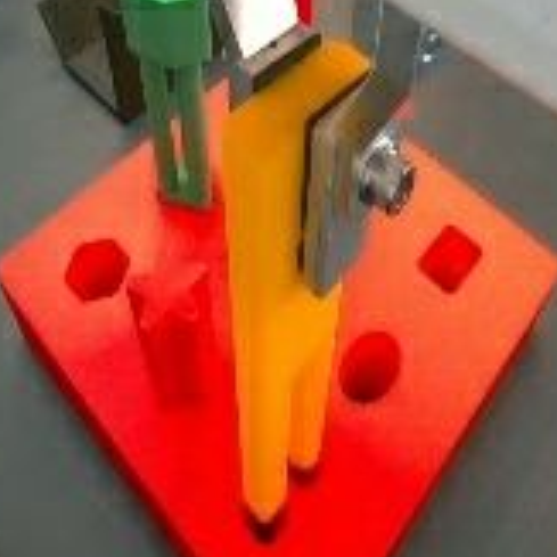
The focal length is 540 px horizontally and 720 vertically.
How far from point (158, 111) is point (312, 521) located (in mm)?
171

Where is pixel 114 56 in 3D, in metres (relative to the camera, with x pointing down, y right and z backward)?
(-0.121, -0.120, -0.398)

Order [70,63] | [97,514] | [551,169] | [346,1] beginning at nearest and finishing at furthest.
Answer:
[97,514] → [551,169] → [70,63] → [346,1]

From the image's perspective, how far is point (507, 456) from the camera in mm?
300

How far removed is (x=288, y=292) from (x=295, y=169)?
0.032 meters

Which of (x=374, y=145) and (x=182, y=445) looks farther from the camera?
(x=182, y=445)

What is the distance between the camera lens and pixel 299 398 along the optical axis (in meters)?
0.193

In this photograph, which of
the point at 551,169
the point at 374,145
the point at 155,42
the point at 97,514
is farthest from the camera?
the point at 551,169

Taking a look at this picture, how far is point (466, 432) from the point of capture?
27.4 cm

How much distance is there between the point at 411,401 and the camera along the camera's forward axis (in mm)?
260

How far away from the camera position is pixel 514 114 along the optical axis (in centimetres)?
45.1

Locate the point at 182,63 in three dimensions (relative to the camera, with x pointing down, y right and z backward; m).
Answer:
(-0.075, -0.045, -0.255)

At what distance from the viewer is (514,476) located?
0.965 feet

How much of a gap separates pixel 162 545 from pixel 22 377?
0.395 feet

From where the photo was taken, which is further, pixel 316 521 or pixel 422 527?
pixel 422 527

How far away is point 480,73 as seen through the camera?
477 millimetres

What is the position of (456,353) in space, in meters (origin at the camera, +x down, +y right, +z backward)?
(0.029, 0.091, -0.274)

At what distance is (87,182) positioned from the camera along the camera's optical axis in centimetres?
39.7

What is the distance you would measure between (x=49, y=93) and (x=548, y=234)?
15.56 inches

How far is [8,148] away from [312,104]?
0.366 metres

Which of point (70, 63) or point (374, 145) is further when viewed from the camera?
point (70, 63)

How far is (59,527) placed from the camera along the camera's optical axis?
271 millimetres

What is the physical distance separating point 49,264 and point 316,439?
0.564ft
